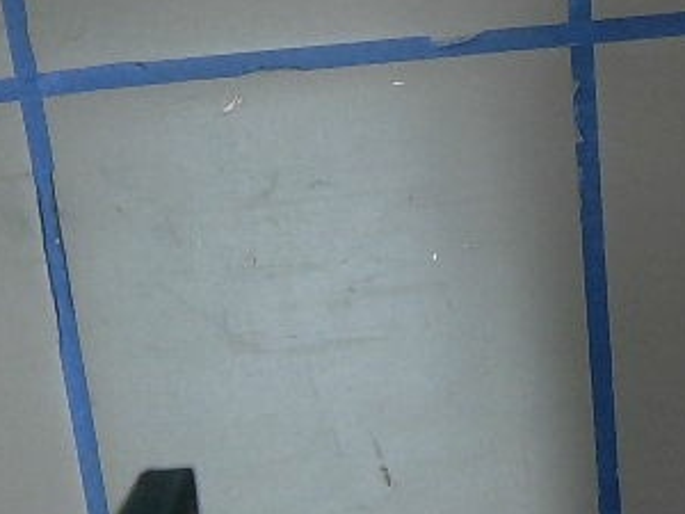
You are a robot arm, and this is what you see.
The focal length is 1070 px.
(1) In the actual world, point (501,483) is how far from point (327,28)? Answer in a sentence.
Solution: The Euclidean distance from point (501,483) to point (327,28) measures 22.0 centimeters.
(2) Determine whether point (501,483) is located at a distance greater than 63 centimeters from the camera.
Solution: No.
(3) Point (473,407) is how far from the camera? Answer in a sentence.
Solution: From the lens, point (473,407) is about 48.5 centimeters away.
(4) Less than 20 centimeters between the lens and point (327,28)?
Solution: No.
